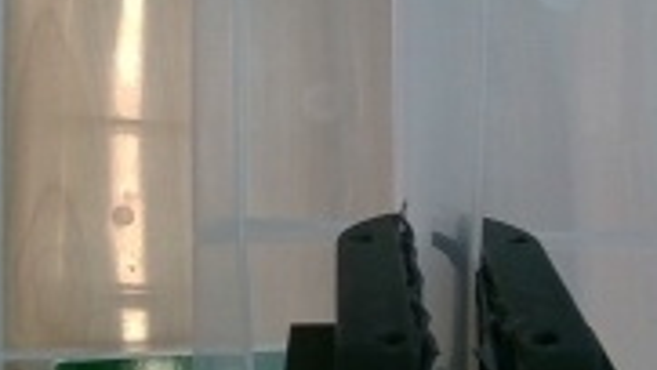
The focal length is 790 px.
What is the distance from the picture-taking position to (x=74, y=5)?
0.259 m

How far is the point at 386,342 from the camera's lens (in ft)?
0.269

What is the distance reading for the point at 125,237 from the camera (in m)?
0.253

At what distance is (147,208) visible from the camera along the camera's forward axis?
25.8 cm

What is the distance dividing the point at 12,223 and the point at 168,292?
0.052m

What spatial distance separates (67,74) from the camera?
25.4 centimetres

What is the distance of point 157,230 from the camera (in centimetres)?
25.9

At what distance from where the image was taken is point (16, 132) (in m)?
0.244

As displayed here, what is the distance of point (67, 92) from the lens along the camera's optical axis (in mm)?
253

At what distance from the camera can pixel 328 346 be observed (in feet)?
0.297

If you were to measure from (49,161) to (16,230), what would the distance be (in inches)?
0.92

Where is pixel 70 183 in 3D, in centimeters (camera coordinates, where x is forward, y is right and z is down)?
(24.9, -8.0, 0.0)

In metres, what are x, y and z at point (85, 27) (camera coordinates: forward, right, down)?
(0.259, -0.078, -0.050)

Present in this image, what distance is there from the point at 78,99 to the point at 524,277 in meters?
0.196

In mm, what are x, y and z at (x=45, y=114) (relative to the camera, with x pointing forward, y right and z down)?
(249, -87, -22)
